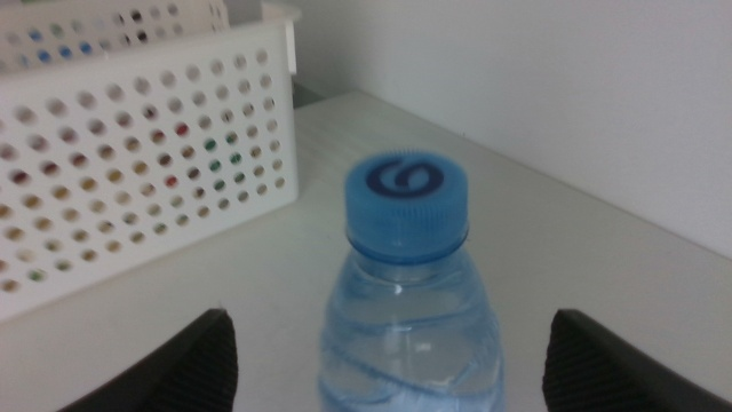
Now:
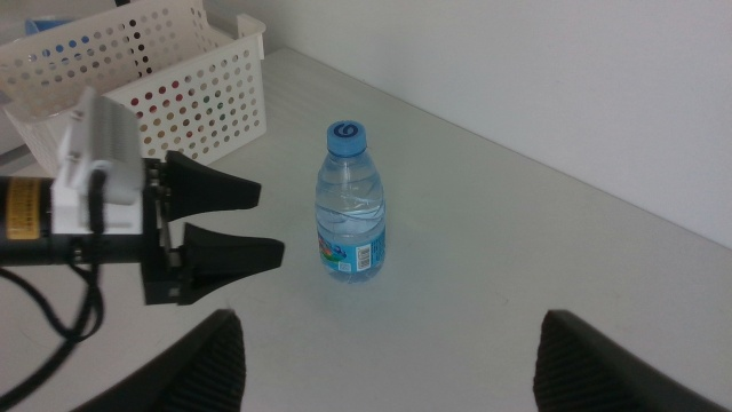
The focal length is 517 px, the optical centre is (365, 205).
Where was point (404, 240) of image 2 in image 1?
out of view
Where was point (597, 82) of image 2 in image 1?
out of view
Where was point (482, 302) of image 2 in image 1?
out of view
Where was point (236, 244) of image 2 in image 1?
moved
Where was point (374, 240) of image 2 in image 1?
out of view
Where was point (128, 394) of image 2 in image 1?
on the gripper
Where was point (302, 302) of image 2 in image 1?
out of view
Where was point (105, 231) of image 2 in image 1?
moved
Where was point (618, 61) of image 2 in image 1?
out of view
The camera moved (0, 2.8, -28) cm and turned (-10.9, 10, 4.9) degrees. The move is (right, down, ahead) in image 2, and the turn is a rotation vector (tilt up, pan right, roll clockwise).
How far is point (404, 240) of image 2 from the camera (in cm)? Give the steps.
Same point in image 1: out of view, so can't triangulate
Depth ≈ 55.6 cm
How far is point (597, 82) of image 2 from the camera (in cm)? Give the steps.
Same point in image 1: out of view, so can't triangulate
Depth ≈ 54.4 cm
